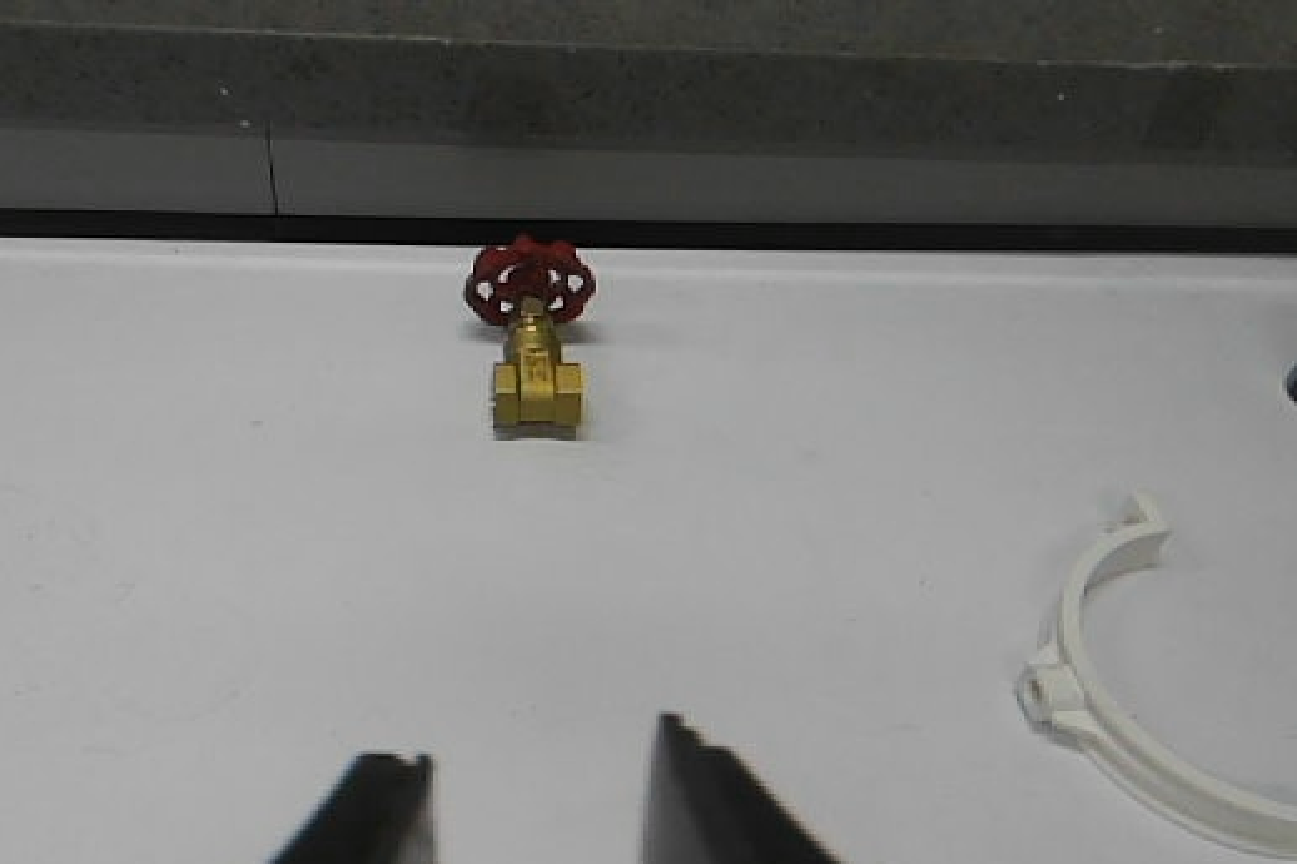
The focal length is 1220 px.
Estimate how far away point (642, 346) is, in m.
0.514
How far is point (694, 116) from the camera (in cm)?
50.8
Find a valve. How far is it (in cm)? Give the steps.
Location: (527, 286)
Edges: (515, 433), (534, 241)
Span in the image = sqrt((534 - 515)**2 + (433 - 241)**2) = 193 px
Actual span ~ 7.4 cm
Distance = focal length * actual span / span in the image = 1220 * 7.4 / 193 = 46.8 cm
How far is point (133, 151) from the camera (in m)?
0.515
